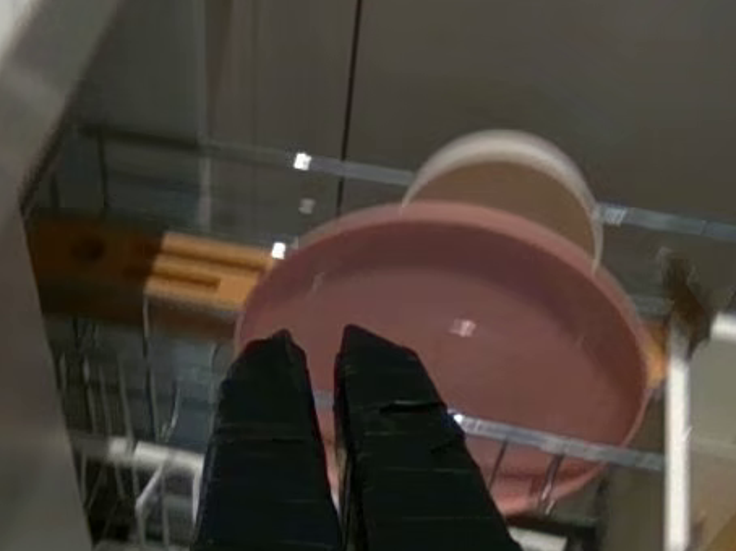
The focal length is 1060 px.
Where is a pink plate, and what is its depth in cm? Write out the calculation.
Pixel: (454, 277)
Edge pixels: (266, 274), (640, 342)
Apparent size = √((640 − 266)² + (342 − 274)²) = 380 px
True size ≈ 17.3 cm
Depth = focal length × true size / apparent size = 1060 × 17.3 / 380 = 48.3 cm
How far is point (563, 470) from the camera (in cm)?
53.5
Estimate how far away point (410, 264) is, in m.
0.490
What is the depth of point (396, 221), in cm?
46.7
